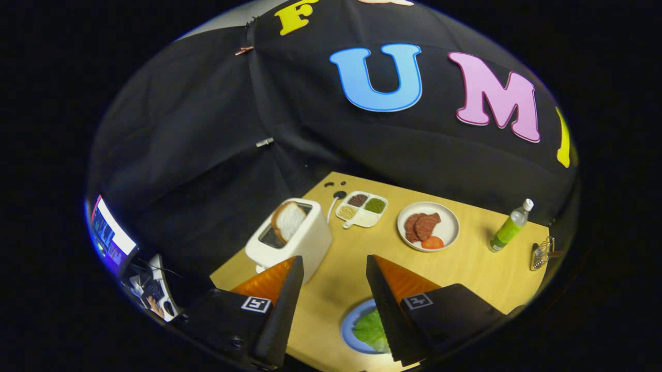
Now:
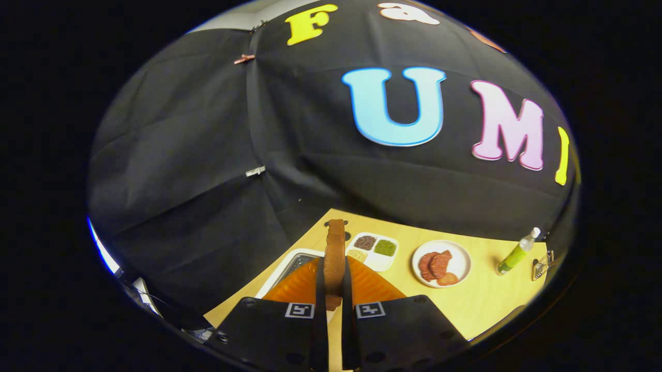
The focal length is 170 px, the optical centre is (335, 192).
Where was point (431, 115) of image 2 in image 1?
[410, 83]
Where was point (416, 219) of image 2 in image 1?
[409, 182]
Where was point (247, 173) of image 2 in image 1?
[257, 144]
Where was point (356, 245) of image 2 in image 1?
[348, 202]
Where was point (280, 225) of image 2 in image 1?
[288, 189]
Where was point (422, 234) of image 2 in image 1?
[413, 196]
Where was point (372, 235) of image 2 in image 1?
[365, 194]
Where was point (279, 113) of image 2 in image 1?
[281, 91]
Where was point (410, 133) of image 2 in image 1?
[394, 99]
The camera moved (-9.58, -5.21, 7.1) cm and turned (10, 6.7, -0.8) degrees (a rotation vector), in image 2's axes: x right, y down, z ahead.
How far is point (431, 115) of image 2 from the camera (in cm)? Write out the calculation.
In image 1: (410, 83)
Lens distortion: too large to triangulate
Depth ~ 41.0 cm
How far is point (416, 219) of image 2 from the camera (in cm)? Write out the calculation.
In image 1: (409, 182)
Lens distortion: too large to triangulate
Depth ~ 63.3 cm
